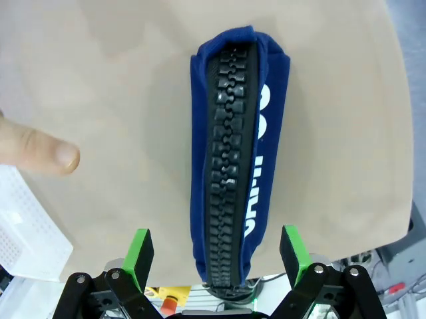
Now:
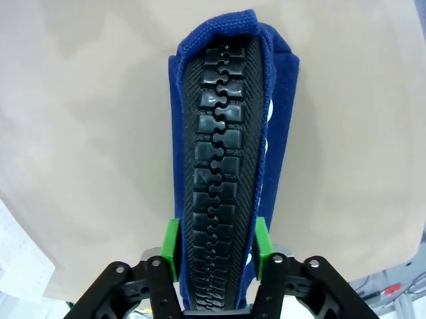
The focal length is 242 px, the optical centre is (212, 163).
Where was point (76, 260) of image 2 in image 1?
[95, 239]
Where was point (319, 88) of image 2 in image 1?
[307, 80]
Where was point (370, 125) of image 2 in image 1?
[351, 110]
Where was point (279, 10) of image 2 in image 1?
[274, 20]
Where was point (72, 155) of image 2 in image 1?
[103, 137]
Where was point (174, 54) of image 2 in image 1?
[195, 54]
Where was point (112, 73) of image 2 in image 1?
[143, 68]
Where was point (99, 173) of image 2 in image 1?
[127, 152]
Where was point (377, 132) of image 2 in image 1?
[357, 115]
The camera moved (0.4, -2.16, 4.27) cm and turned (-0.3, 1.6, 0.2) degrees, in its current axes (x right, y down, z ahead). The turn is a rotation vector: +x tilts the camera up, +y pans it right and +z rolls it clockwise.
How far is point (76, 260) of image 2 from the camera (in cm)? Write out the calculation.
Same point in image 1: (95, 239)
Lens distortion: too large to triangulate
Depth by eye ≈ 29.1 cm
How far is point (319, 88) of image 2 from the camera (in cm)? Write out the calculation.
Same point in image 1: (307, 80)
Lens distortion: too large to triangulate
Depth by eye ≈ 14.2 cm
